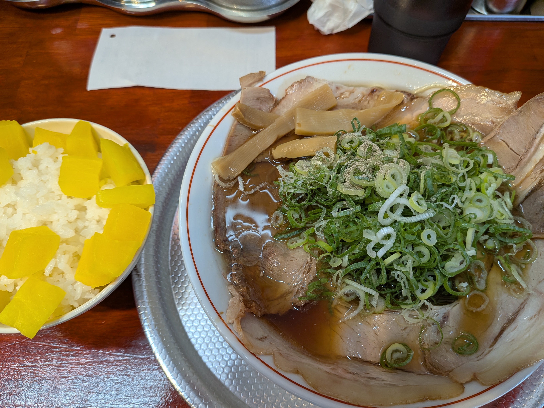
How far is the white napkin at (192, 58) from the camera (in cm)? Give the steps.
Edges: (92, 58), (275, 58)
Physical span ≈ 16.7 cm
Apparent span = 275 − 92 = 183 px
Focal length ≈ 380 px
Depth = focal length × physical span ÷ apparent span = 380 × 16.7 ÷ 183 = 34.7 cm
